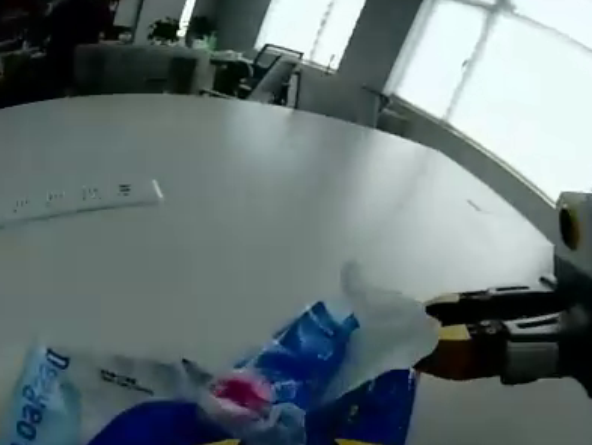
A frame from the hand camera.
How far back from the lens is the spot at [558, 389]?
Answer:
9.0 inches
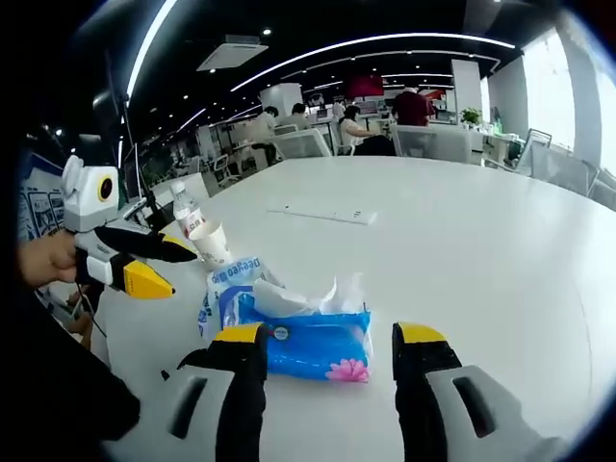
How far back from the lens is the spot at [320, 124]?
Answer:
131.6 inches
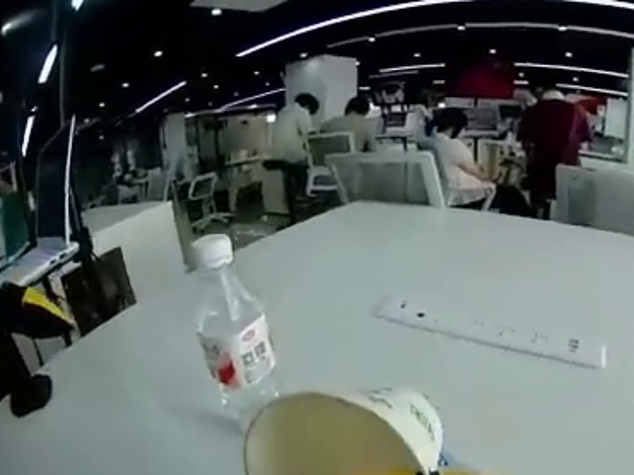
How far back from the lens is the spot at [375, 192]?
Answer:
45.9 inches
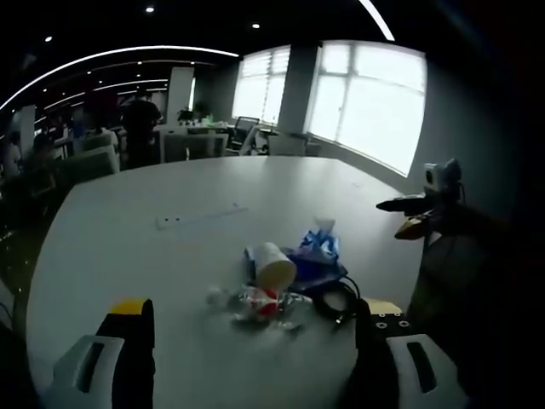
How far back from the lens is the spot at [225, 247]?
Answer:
15.8 inches
